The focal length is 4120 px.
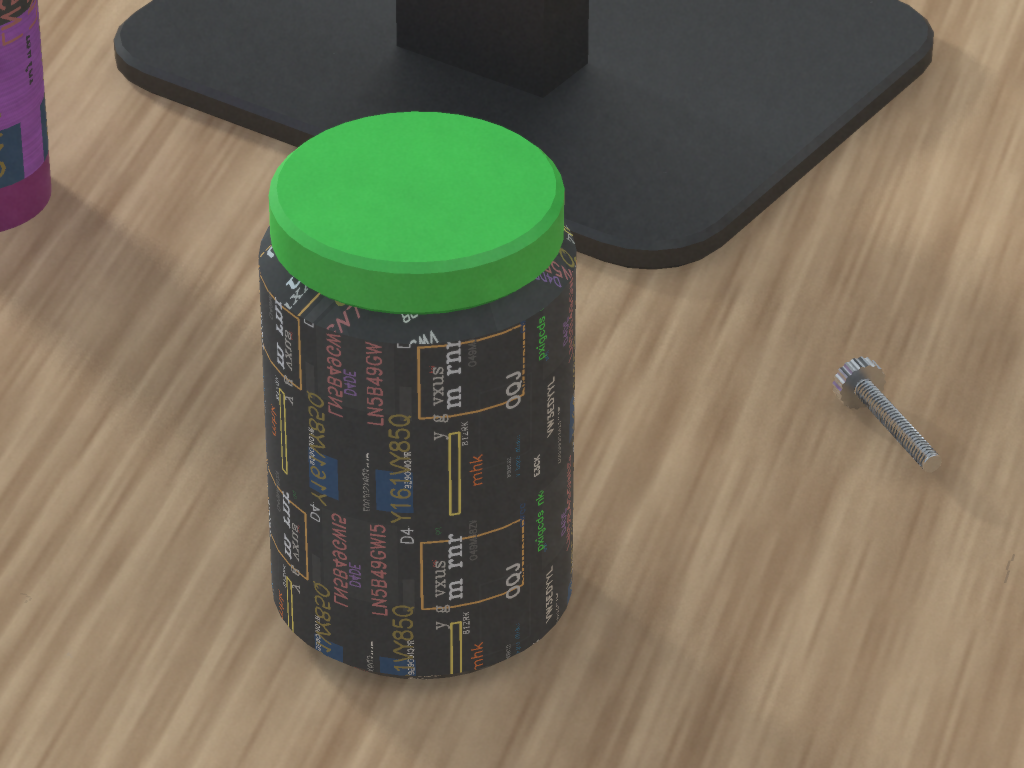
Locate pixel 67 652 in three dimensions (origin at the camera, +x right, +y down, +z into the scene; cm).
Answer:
(-11.4, 6.9, 105.6)

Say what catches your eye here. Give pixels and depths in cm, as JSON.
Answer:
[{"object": "bolt", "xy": [867, 392], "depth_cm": 113.4}]

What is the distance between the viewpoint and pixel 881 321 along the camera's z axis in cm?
117.9

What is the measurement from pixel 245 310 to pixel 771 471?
6.54 inches

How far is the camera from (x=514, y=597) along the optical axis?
1035 mm

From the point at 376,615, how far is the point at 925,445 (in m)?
0.173

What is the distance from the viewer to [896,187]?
4.058ft

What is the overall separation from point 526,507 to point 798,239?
221mm

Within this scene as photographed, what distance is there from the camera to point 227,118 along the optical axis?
1.263 m

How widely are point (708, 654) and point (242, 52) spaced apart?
1.031 feet

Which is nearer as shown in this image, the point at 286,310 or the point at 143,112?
the point at 286,310

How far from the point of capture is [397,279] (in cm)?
97.3

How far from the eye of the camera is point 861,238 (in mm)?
1214

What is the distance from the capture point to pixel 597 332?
3.852 ft

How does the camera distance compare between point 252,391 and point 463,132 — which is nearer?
point 463,132

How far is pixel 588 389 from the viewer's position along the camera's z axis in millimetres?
1151

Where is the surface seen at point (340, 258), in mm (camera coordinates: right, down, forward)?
(-41, -30, 976)

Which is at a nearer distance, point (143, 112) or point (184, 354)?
point (184, 354)
